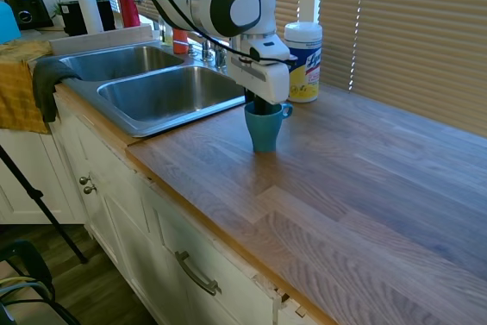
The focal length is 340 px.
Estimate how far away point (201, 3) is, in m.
0.53
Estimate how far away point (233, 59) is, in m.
0.73
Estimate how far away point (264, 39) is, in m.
0.63
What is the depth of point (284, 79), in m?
0.63
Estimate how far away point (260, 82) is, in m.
0.66
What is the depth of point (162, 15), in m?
0.60
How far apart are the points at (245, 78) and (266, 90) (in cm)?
8.4
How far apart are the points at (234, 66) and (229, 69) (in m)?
0.03
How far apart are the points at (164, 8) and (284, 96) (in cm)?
26.1
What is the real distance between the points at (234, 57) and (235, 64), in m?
0.02
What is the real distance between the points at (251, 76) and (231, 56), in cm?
8.6
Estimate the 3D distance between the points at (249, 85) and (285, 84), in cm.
9.9
